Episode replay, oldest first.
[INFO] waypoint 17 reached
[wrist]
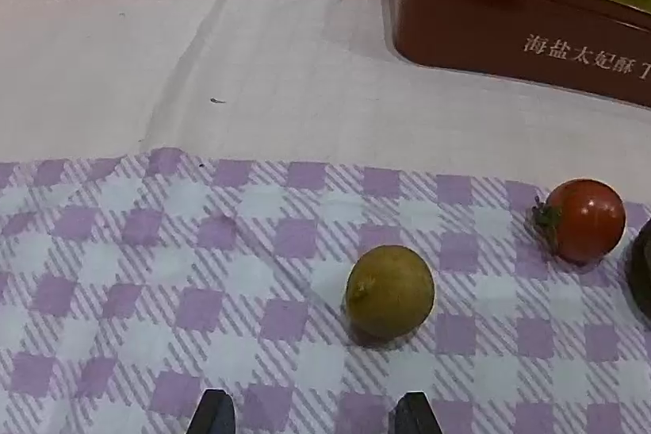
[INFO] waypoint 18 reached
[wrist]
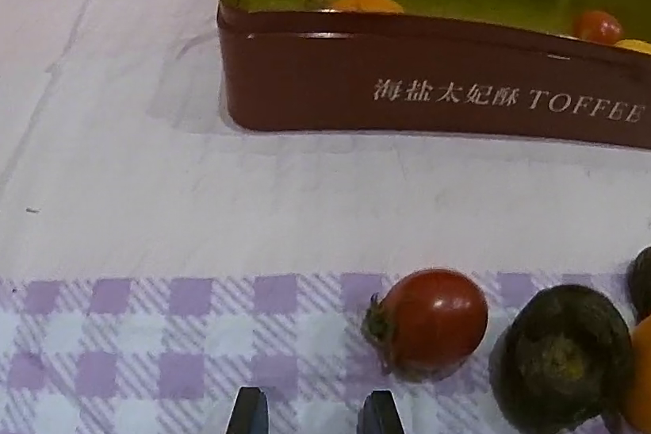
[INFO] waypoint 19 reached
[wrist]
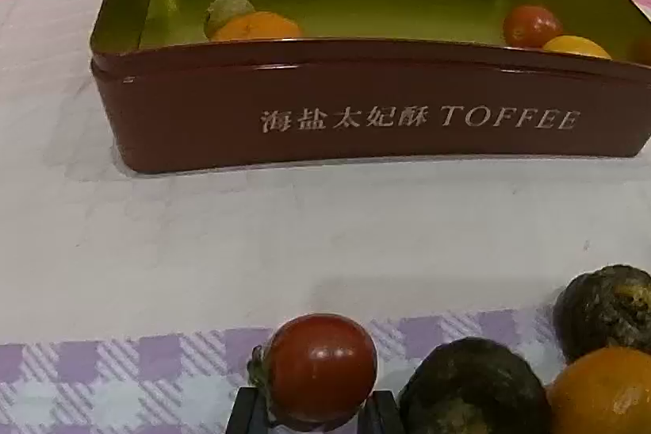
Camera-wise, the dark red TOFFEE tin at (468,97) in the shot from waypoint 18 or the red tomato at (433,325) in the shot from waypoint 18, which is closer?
Comparing the dark red TOFFEE tin at (468,97) in the shot from waypoint 18 and the red tomato at (433,325) in the shot from waypoint 18, the smaller distance from the camera belongs to the red tomato.
